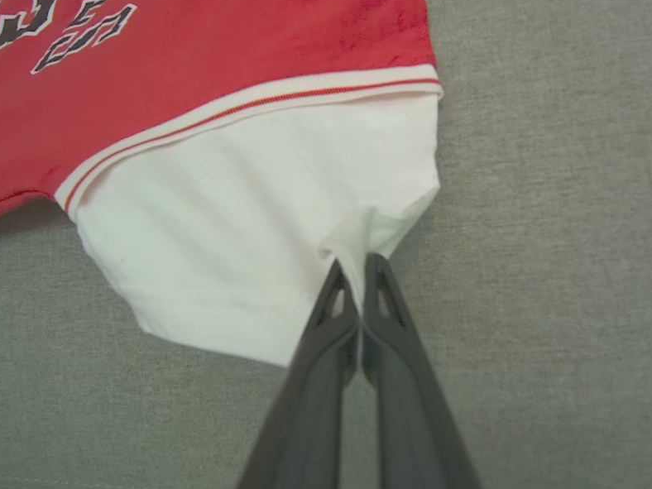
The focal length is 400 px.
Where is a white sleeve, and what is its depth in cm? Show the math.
Pixel: (234, 228)
Edges: (116, 291), (438, 184)
Size in pixels = sqrt((438 - 116)^2 + (291 - 184)^2) = 339 px
Actual size ≈ 14.7 cm
Distance from the camera = focal length * actual size / size in pixels = 400 * 14.7 / 339 = 17.3 cm
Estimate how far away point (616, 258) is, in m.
0.154
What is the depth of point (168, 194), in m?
0.177
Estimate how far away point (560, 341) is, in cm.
15.3
